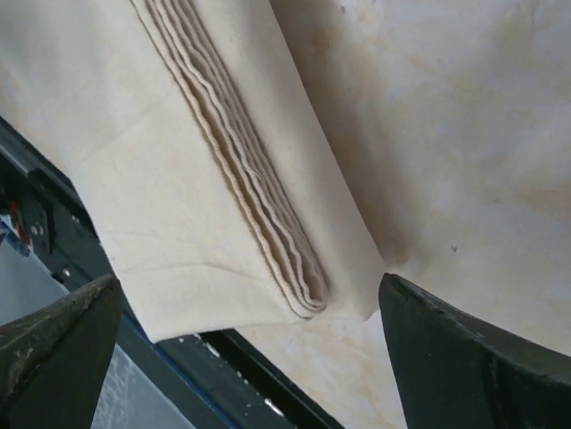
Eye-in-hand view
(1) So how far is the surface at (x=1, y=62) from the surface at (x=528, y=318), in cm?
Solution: ~44.4 cm
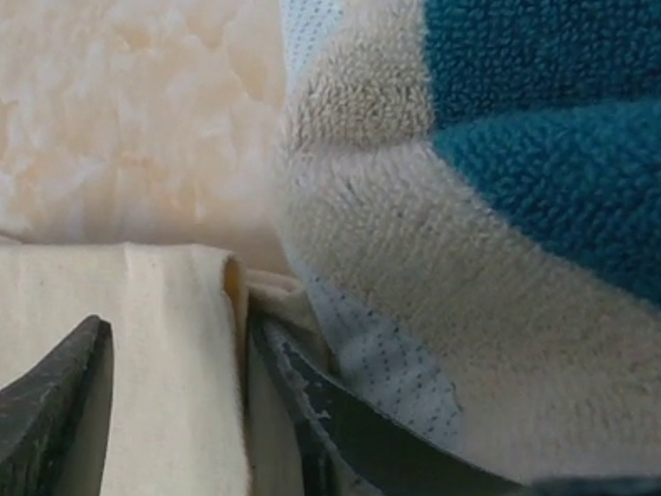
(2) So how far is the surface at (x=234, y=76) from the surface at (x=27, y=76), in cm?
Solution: ~13.0 cm
